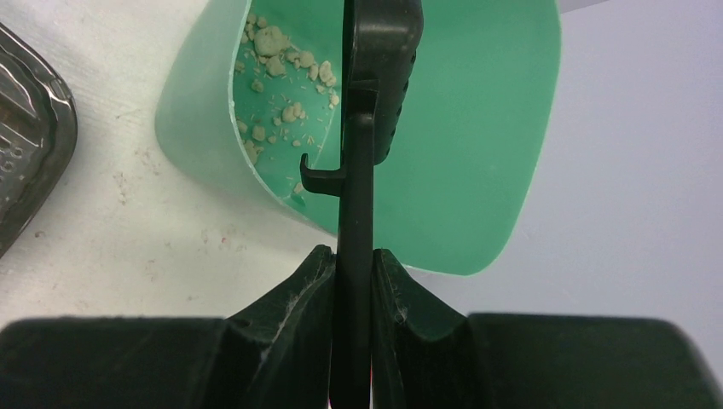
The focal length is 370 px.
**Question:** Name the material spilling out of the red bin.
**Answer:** The bin is green, and nothing is spilling out.

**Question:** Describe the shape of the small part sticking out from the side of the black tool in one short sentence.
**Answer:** It is a small hook with an upturned tip.

**Question:** The spot seen at [34, 153] is how far from the spot seen at [376, 85] in cm? A rough figure will do.
**Answer:** I get 24 centimetres.

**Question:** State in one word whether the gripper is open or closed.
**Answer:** Closed

